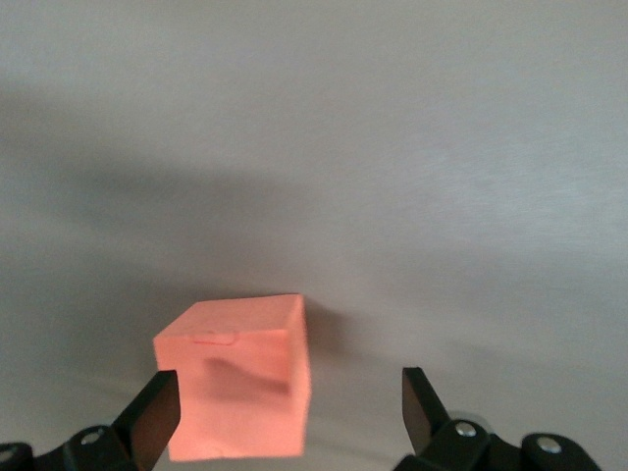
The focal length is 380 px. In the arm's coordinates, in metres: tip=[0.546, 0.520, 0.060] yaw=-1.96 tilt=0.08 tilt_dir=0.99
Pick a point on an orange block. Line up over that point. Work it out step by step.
Orange block: at (235, 378)
Where the gripper would land: (291, 375)
Gap right in the image ≈ -0.023 m
Gap up in the image ≈ 0.000 m
Image right, in the arm's axes = (cos(yaw), sin(yaw)) = (cos(-1.96), sin(-1.96)) = (-0.379, -0.925)
Image up, in the arm's axes = (-sin(yaw), cos(yaw)) = (0.925, -0.379)
Move = gap right · image right + gap up · image up = -0.023 · (-0.379, -0.925) + 0.000 · (0.925, -0.379) = (0.009, 0.021) m
Goal = tip + move = (0.546, 0.520) + (0.009, 0.021) = (0.555, 0.541) m
Length of the move = √(0.009² + 0.021²) = 0.023 m
Lined up before the move (within 0.02 m)? 0.023 ≥ 0.02, so no
